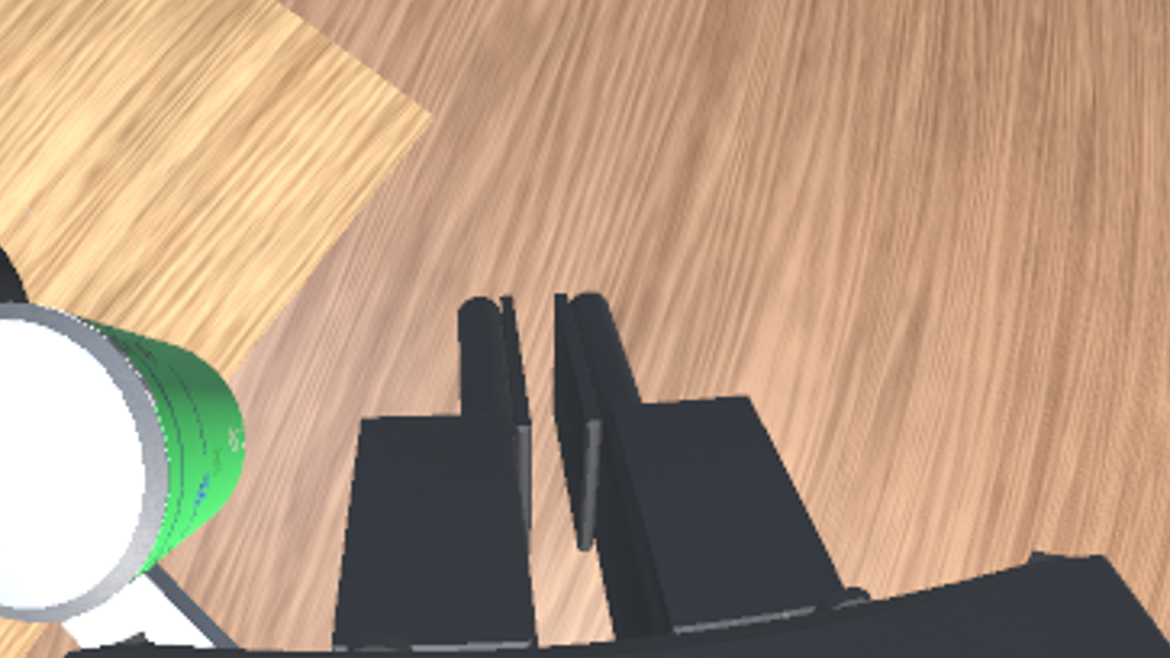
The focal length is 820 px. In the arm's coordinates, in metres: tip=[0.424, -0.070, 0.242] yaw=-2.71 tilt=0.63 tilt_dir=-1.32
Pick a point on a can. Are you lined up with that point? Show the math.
Can: pixel (53, 456)
Spot straight below the gripper: (435, 377)
Gap right in the image ≈ -0.087 m
Gap up in the image ≈ -0.017 m
Image right, in the arm's axes = (cos(yaw), sin(yaw)) = (cos(-2.71), sin(-2.71)) = (-0.908, -0.418)
Image up, in the arm's axes = (-sin(yaw), cos(yaw)) = (0.418, -0.908)
Move = gap right × image right + gap up × image up = -0.087 × (-0.908, -0.418) + (-0.017) × (0.418, -0.908) = (0.072, 0.052) m
Goal = tip + move = (0.424, -0.070) + (0.072, 0.052) = (0.496, -0.018) m
Distance to move = √(0.072² + 0.052²) = 0.089 m
Lined up (within 0.02 m)? 0.089 ≥ 0.02, so no
